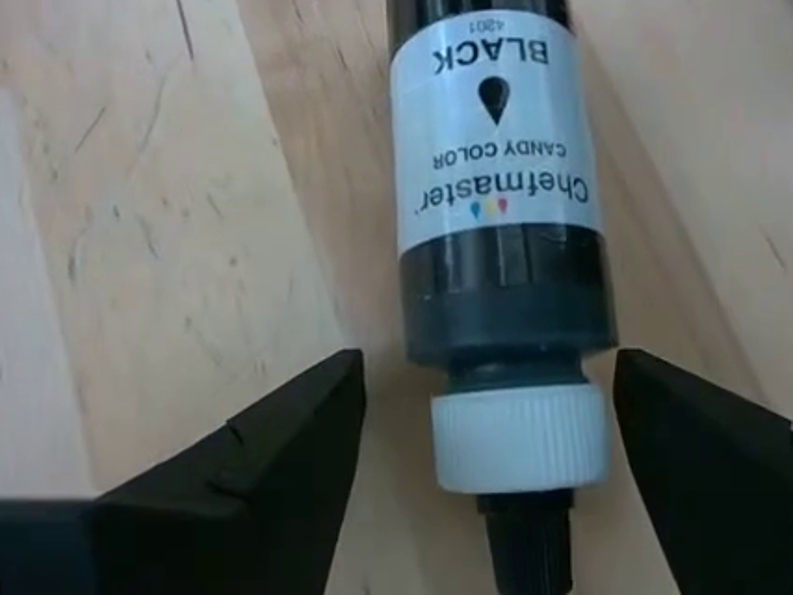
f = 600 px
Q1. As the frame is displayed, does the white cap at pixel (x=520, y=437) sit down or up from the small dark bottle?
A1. down

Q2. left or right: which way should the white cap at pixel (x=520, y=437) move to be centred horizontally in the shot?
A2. left

